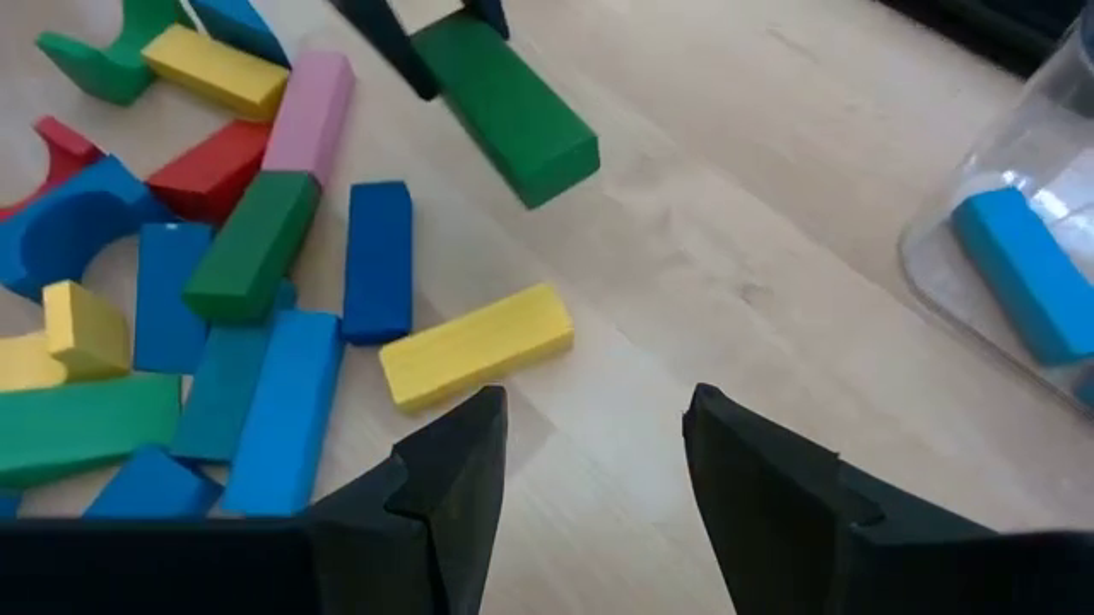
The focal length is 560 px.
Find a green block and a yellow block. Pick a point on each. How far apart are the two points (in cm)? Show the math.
Green block: at (537, 142), depth ≈ 14.6 cm
Yellow block: at (462, 352), depth ≈ 20.9 cm
Gap across the image ≈ 6.7 cm
Depth gap = 20.9 − 14.6 = 6.3 cm
Distance = √(gap across the image² + depth gap²) = √(6.7² + 6.3²) = 9.2 cm
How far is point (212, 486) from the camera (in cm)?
19.6
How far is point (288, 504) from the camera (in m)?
0.186
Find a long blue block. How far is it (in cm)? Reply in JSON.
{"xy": [1031, 274], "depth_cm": 21.7}
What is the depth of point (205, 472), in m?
0.203
